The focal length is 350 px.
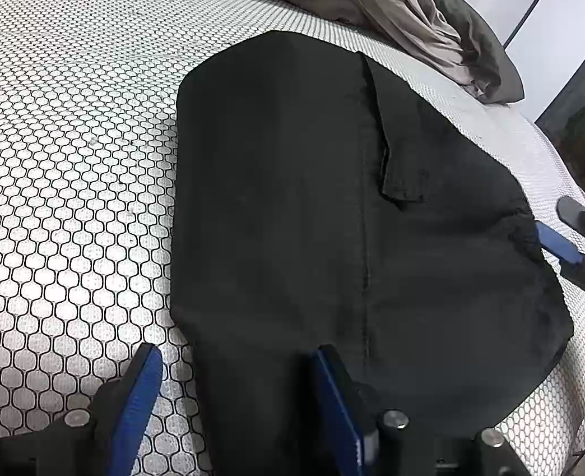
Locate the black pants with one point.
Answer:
[330, 223]

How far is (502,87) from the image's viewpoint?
0.745 metres

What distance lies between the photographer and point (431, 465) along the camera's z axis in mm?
62

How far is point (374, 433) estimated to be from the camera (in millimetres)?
73

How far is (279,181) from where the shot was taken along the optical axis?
0.161m

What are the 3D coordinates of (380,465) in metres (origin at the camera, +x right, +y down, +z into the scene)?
(0.023, 0.052, 0.068)

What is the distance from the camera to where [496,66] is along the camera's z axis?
28.70 inches

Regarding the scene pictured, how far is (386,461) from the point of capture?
0.068m

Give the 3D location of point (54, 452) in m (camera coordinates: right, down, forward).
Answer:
(-0.049, 0.046, 0.051)

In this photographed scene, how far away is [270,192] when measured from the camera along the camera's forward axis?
0.158 meters

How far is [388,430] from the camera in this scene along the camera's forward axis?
2.93 inches
